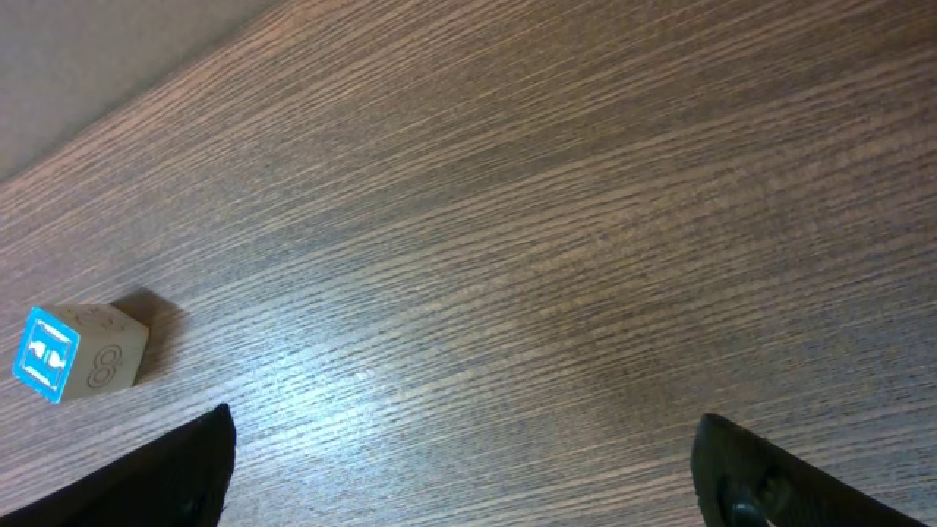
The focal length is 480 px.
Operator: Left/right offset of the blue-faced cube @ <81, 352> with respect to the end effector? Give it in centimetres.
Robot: That's 14.5 centimeters left.
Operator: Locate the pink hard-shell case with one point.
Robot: I don't see any pink hard-shell case in this image.
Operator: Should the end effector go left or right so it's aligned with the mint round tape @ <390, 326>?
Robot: I don't see a mint round tape.
